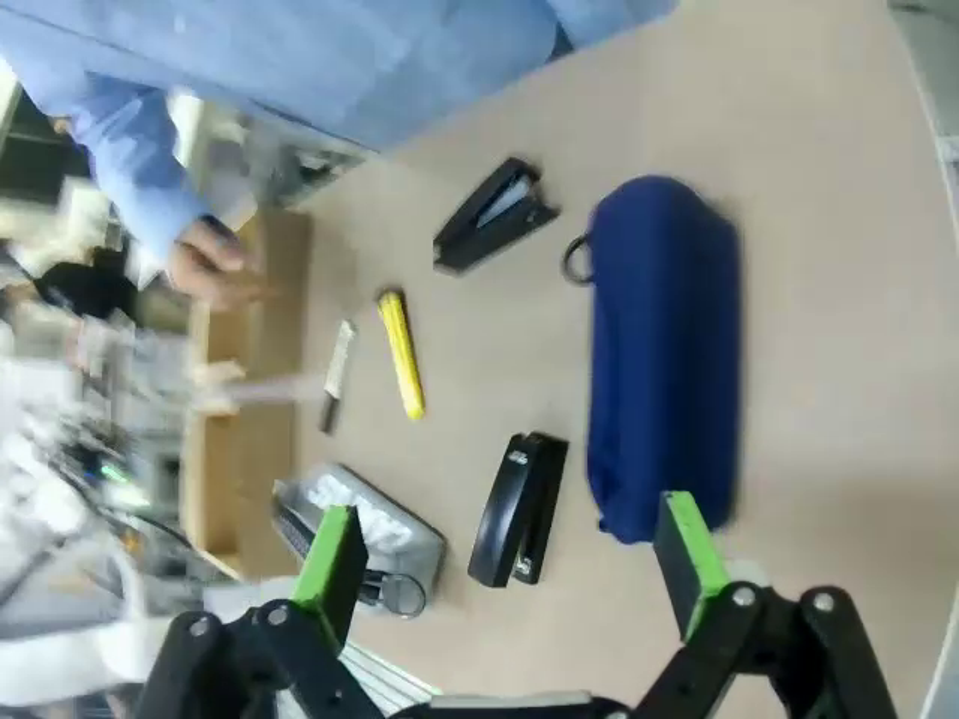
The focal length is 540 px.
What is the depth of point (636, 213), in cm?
27.8
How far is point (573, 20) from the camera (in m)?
0.425
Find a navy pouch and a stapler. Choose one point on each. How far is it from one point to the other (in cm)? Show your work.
Navy pouch: pixel (663, 346), depth ~ 26.5 cm
Stapler: pixel (519, 507), depth ~ 37.3 cm
Offset across the image ~ 12.8 cm
Depth offset = 37.3 - 26.5 = 10.8 cm
Distance = sqrt(offset across the image**2 + depth offset**2) = sqrt(12.8**2 + 10.8**2) = 16.7 cm
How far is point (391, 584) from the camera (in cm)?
42.3
